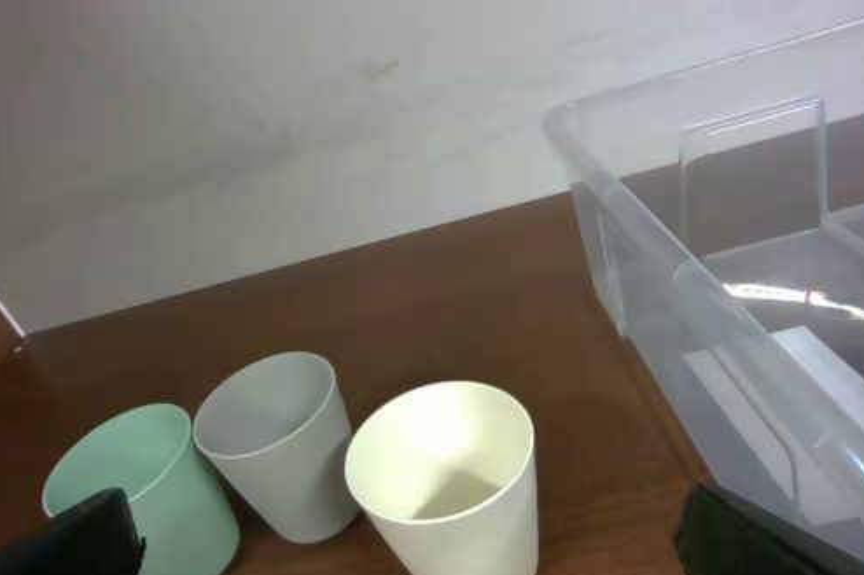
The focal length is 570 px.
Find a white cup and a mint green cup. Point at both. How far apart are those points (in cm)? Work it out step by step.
White cup: pixel (270, 418), depth ~ 33.2 cm
Mint green cup: pixel (135, 455), depth ~ 32.5 cm
Offset across the image ~ 7.9 cm
Depth offset = 33.2 - 32.5 = 0.7 cm
Straight-line distance = sqrt(offset across the image**2 + depth offset**2) = sqrt(7.9**2 + 0.7**2) = 7.9 cm
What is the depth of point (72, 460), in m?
0.301
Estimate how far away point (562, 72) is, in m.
0.552
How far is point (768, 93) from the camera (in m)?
0.380
